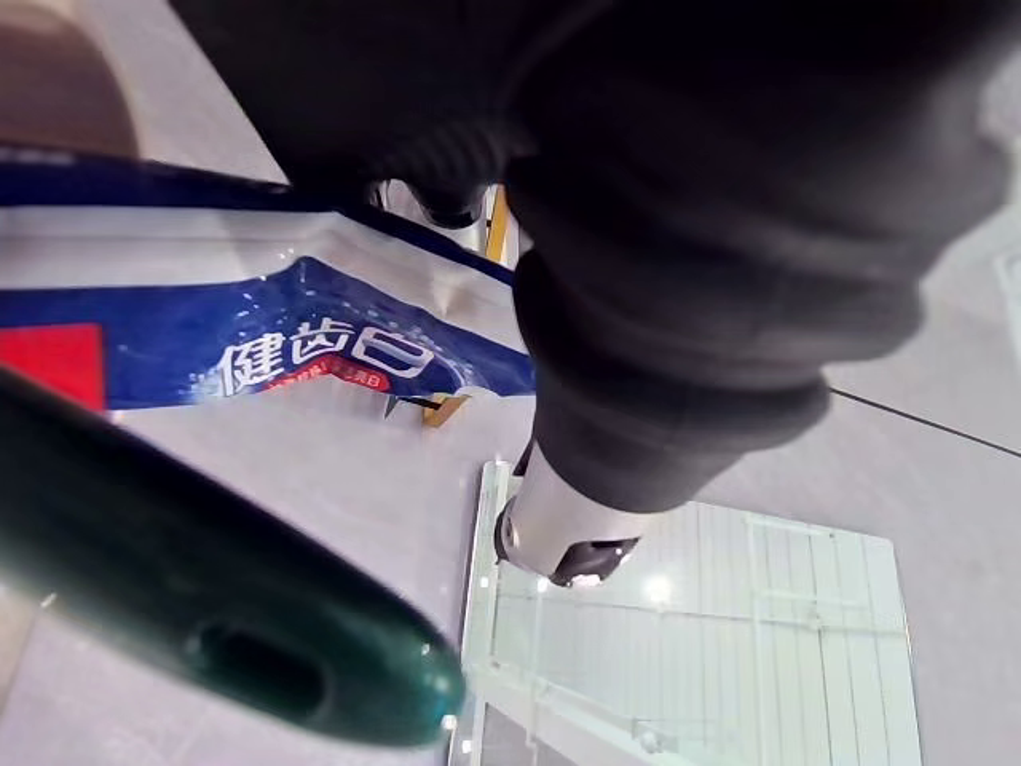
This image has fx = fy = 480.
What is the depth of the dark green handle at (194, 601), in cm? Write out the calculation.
True size ≈ 2.4 cm
Opposite edges: (156, 668), (251, 504)
Size in the image = √((251 − 156)² + (668 − 504)²) = 190 px
Distance from the camera = focal length × true size / size in the image = 480 × 2.4 / 190 = 6.1 cm
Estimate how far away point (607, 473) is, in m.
0.103
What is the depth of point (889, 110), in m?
0.044
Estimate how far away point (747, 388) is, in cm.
8.0
